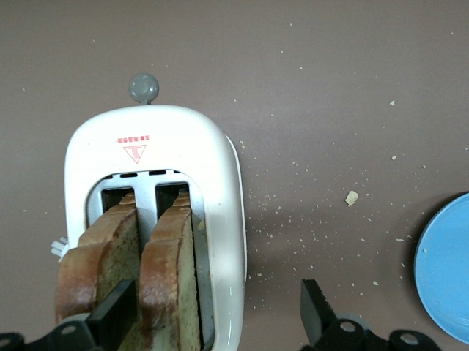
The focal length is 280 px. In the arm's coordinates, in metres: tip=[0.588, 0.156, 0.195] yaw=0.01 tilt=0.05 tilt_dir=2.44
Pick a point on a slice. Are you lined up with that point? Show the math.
Slice: pixel (168, 288)
Going straight down, the gripper lands at: (225, 258)
Error right in the picture ≈ -0.022 m
Error up in the picture ≈ 0.009 m (measured parallel to the ground, though from here the point appears below the landing spot)
Picture right, in the arm's axes = (cos(yaw), sin(yaw)) = (cos(0.01), sin(0.01)) = (1.000, 0.010)
Picture up, in the arm's axes = (-sin(yaw), cos(yaw)) = (-0.010, 1.000)
Move = error right · picture right + error up · picture up = -0.022 · (1.000, 0.010) + 0.009 · (-0.010, 1.000) = (-0.022, 0.009) m
Goal = tip + move = (0.588, 0.156) + (-0.022, 0.009) = (0.566, 0.165) m
Length of the move = √((-0.022)² + 0.009²) = 0.024 m
Lined up (within 0.02 m)? 0.024 ≥ 0.02, so no
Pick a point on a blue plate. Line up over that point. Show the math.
Blue plate: pixel (442, 257)
Going straight down, the gripper lands at: (225, 258)
Error right in the picture ≈ 0.262 m
Error up in the picture ≈ -0.056 m
Picture right, in the arm's axes = (cos(yaw), sin(yaw)) = (cos(0.01), sin(0.01)) = (1.000, 0.010)
Picture up, in the arm's axes = (-sin(yaw), cos(yaw)) = (-0.010, 1.000)
Move = error right · picture right + error up · picture up = 0.262 · (1.000, 0.010) + (-0.056) · (-0.010, 1.000) = (0.263, -0.053) m
Goal = tip + move = (0.588, 0.156) + (0.263, -0.053) = (0.851, 0.103) m
Length of the move = √(0.263² + (-0.053)²) = 0.268 m
Lined up already (within 0.02 m)? 0.268 ≥ 0.02, so no
